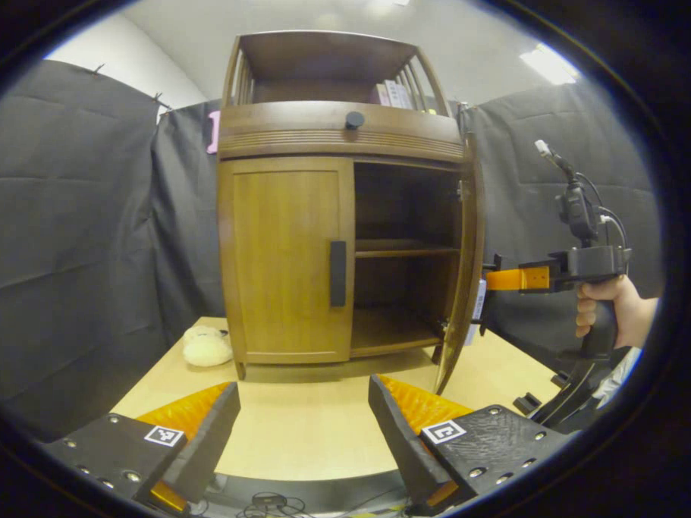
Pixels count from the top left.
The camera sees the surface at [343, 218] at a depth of 42 centimeters.
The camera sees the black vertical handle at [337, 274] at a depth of 44 centimeters.
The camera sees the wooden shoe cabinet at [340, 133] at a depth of 39 centimeters.
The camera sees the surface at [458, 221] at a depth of 54 centimeters.
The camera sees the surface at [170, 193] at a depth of 85 centimeters.
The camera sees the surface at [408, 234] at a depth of 81 centimeters.
